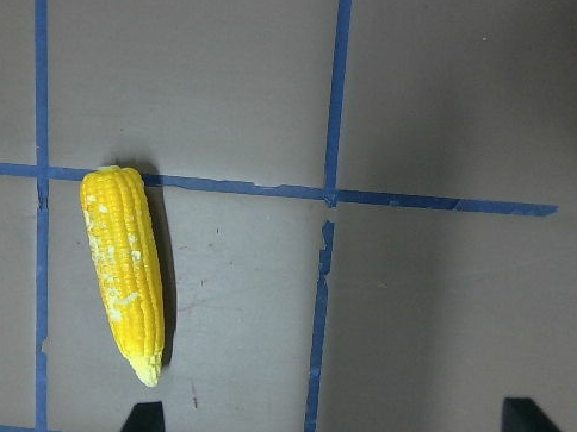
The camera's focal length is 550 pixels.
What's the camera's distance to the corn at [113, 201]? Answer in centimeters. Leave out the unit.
40.8
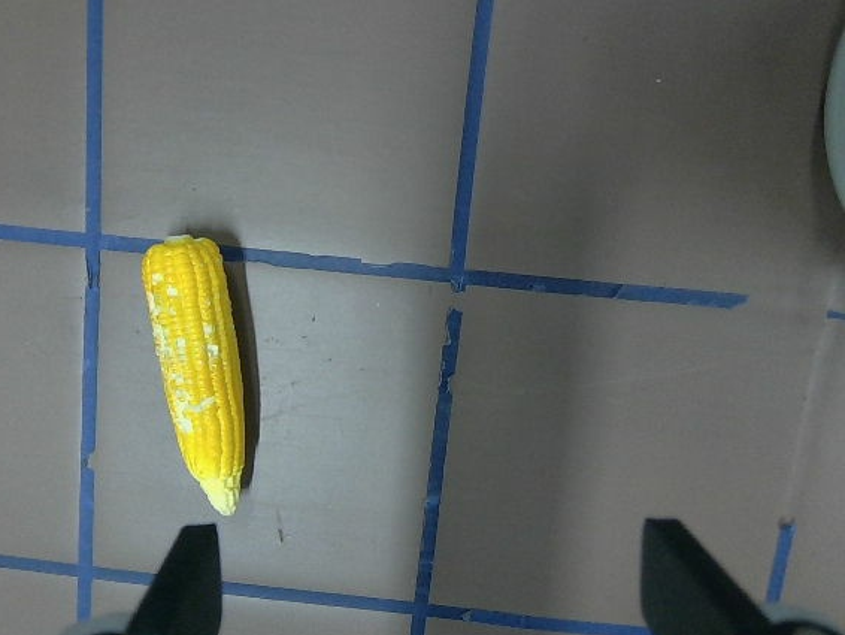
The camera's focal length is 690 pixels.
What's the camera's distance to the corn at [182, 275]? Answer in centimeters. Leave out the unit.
40.2
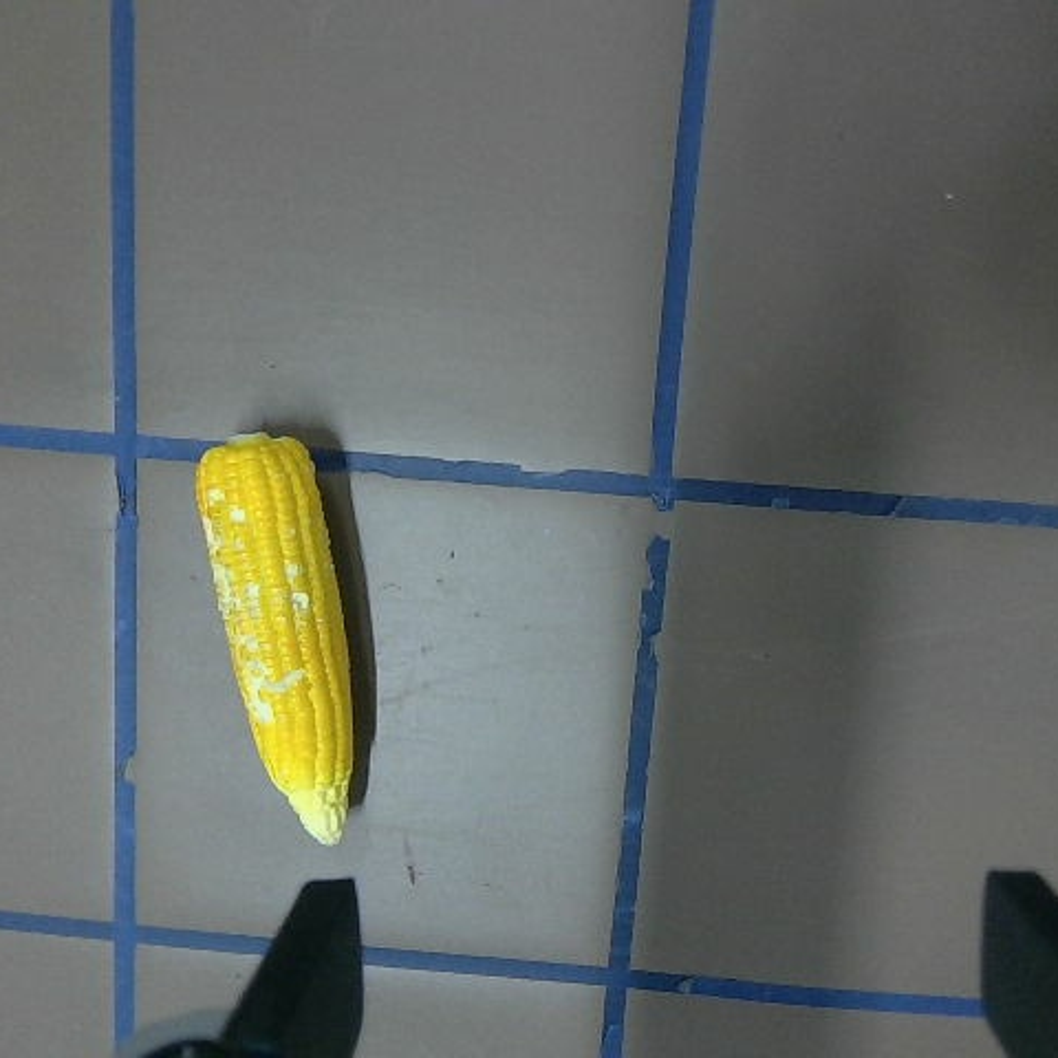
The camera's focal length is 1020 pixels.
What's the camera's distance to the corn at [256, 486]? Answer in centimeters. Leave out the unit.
40.4
